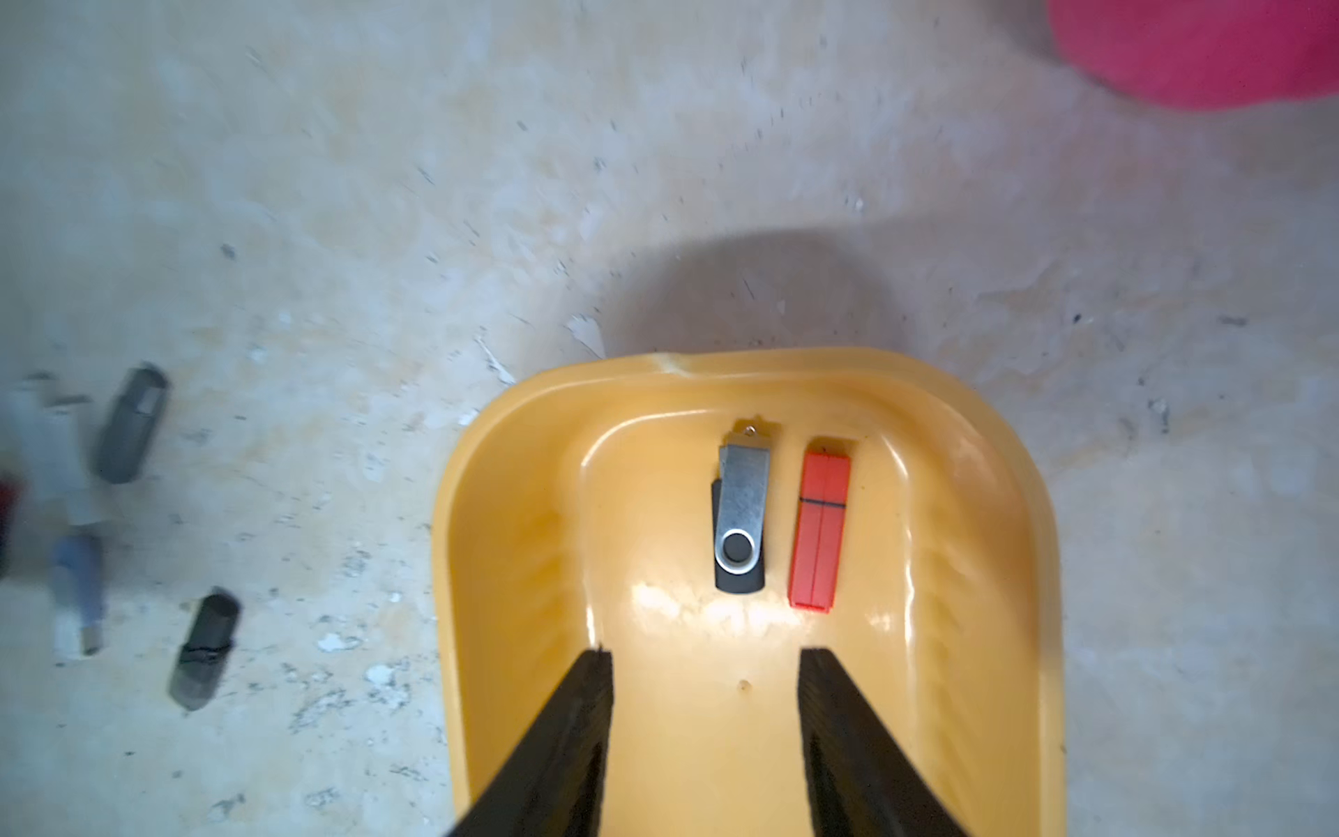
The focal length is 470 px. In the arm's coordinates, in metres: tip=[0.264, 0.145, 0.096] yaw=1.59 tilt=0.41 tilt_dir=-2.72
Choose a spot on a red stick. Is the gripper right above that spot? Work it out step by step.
Red stick: at (821, 531)
Going straight down, the gripper lands at: (723, 539)
Error right in the picture ≈ 0.035 m
Error up in the picture ≈ 0.003 m
Picture right, in the arm's axes = (cos(yaw), sin(yaw)) = (cos(1.59), sin(1.59)) = (-0.019, 1.000)
Picture up, in the arm's axes = (-sin(yaw), cos(yaw)) = (-1.000, -0.019)
Move = error right × picture right + error up × picture up = 0.035 × (-0.019, 1.000) + 0.003 × (-1.000, -0.019) = (-0.004, 0.035) m
Goal = tip + move = (0.264, 0.145) + (-0.004, 0.035) = (0.260, 0.180) m
Distance to move = √((-0.004)² + 0.035²) = 0.035 m
Lined up (within 0.02 m)? 0.035 ≥ 0.02, so no
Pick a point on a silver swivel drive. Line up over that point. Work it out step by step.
Silver swivel drive: at (740, 514)
Going straight down, the gripper lands at: (723, 539)
Error right in the picture ≈ 0.006 m
Error up in the picture ≈ 0.009 m
Picture right, in the arm's axes = (cos(yaw), sin(yaw)) = (cos(1.59), sin(1.59)) = (-0.019, 1.000)
Picture up, in the arm's axes = (-sin(yaw), cos(yaw)) = (-1.000, -0.019)
Move = error right × picture right + error up × picture up = 0.006 × (-0.019, 1.000) + 0.009 × (-1.000, -0.019) = (-0.009, 0.006) m
Goal = tip + move = (0.264, 0.145) + (-0.009, 0.006) = (0.255, 0.151) m
Distance to move = √((-0.009)² + 0.006²) = 0.011 m
Lined up before the move (within 0.02 m)? 0.011 < 0.02, so yes
